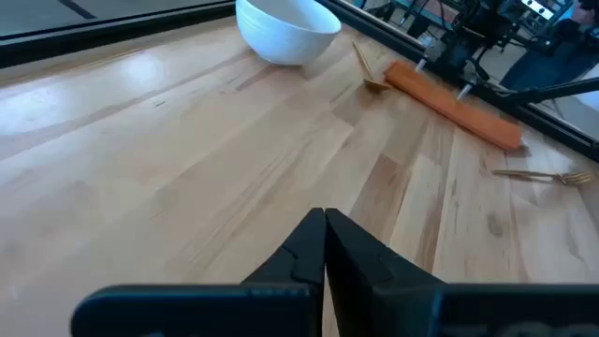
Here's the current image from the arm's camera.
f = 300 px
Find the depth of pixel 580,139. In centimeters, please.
Pixel 580,139 sits about 60.5 cm away.
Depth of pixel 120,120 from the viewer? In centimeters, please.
That's 25.3 cm.
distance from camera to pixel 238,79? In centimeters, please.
It's 35.4 cm away.
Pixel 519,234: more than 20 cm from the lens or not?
yes
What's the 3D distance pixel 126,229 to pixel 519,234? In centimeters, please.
Roughly 38.7 cm.
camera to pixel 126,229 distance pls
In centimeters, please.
It's roughly 19.4 cm from the lens.
